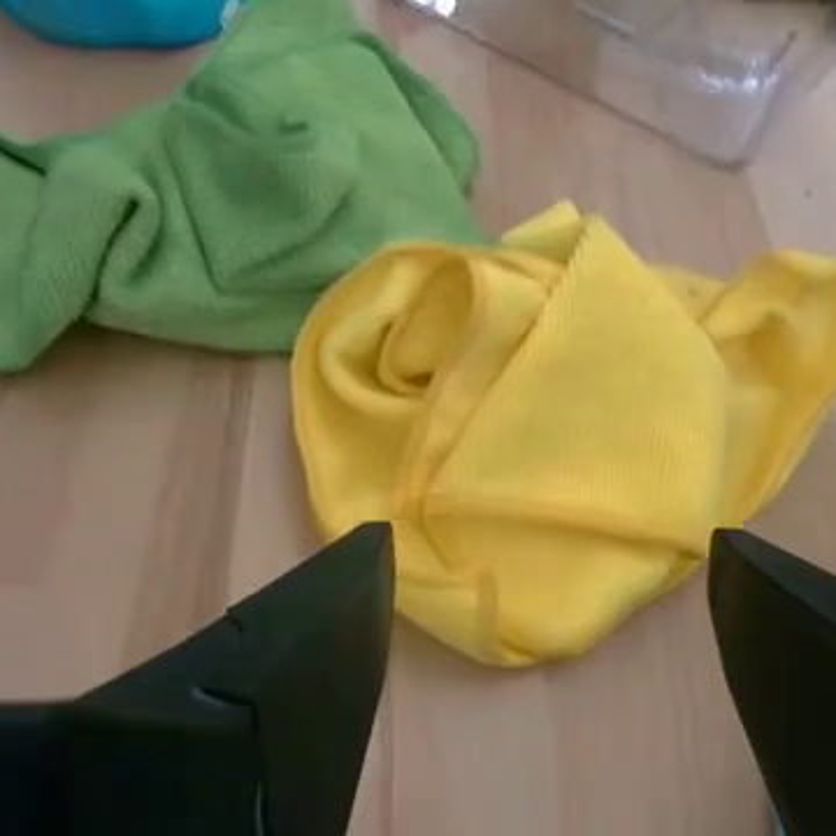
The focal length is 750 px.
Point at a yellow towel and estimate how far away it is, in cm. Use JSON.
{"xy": [563, 395], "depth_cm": 22.1}
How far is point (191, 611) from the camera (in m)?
0.204
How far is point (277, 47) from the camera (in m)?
0.303
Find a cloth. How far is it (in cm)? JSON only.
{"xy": [170, 224], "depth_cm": 23.2}
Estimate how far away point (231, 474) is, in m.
0.228
